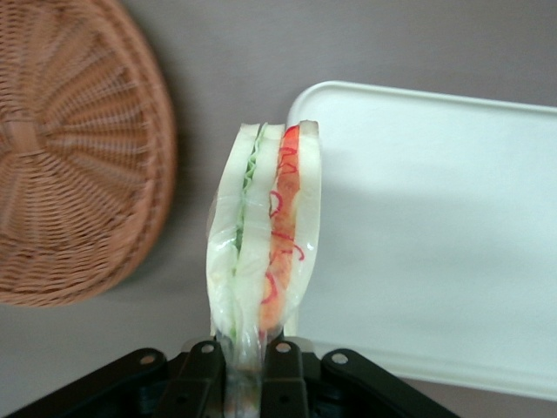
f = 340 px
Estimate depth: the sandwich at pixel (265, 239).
13.7 centimetres

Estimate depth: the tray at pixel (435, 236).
30.6 centimetres

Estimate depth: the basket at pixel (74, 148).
29.8 centimetres

